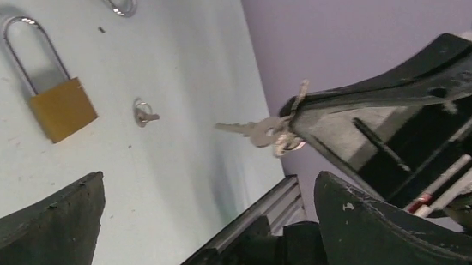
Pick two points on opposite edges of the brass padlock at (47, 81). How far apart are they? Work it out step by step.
Actual size: about 11.5 cm
Endpoints: (13, 17), (75, 132)
Size in pixels = sqrt((75 - 13)^2 + (132 - 17)^2) = 131 px
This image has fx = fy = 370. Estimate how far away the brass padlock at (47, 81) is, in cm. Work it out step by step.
Distance from the camera = focal length * actual size / size in pixels = 370 * 11.5 / 131 = 32.5 cm
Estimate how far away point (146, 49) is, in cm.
47.8
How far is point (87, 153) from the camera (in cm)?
36.9
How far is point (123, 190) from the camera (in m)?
0.400
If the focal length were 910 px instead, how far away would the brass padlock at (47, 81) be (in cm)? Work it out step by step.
Distance from the camera = focal length * actual size / size in pixels = 910 * 11.5 / 131 = 79.9 cm
